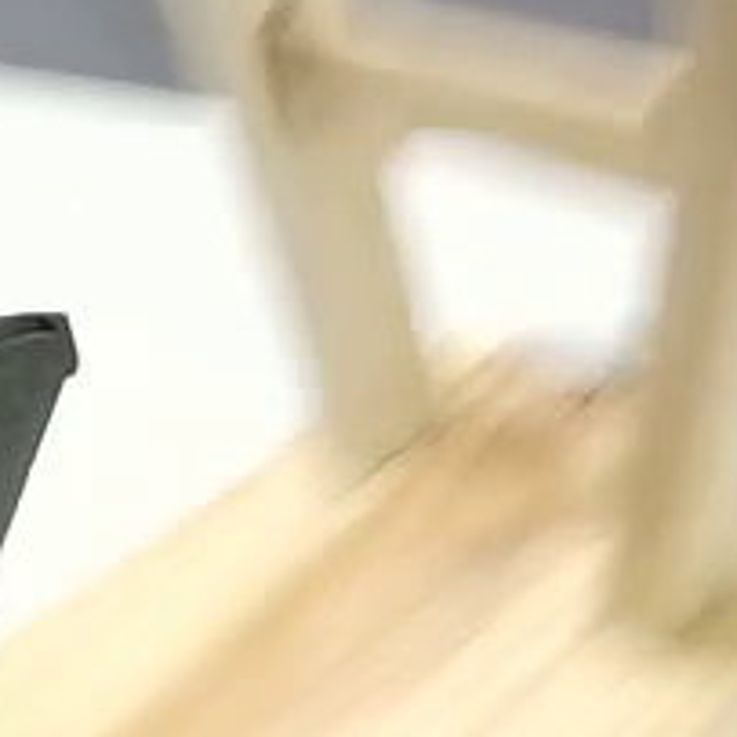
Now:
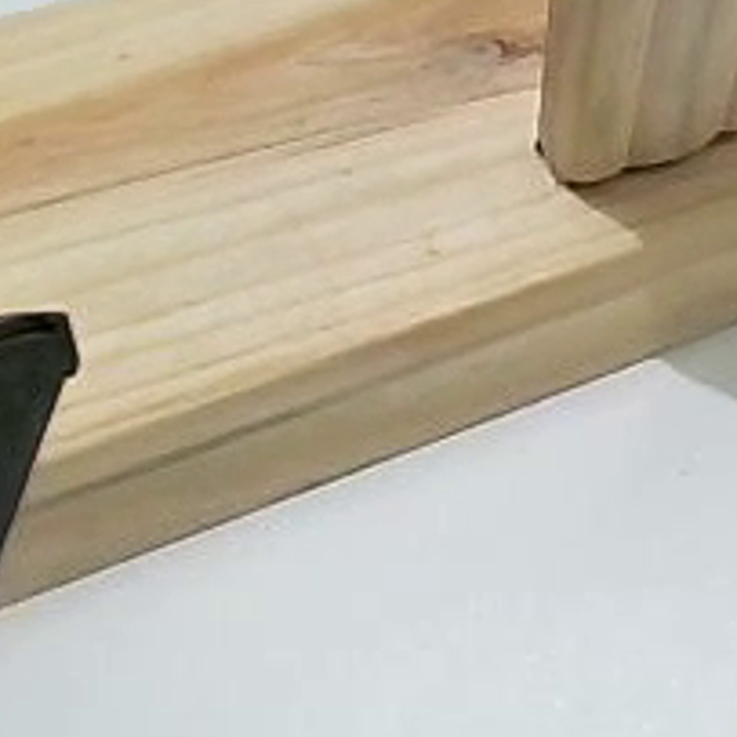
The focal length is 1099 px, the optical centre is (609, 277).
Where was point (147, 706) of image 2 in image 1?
out of view
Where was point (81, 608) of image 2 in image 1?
out of view
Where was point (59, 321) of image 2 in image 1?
on the gripper
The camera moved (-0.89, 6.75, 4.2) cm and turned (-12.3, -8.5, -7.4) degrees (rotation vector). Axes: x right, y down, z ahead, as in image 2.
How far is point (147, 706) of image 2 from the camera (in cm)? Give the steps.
Same point in image 1: out of view, so can't triangulate
Depth by eye ≈ 14.5 cm
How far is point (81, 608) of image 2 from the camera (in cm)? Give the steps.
Same point in image 1: out of view, so can't triangulate
Depth by eye ≈ 15.5 cm
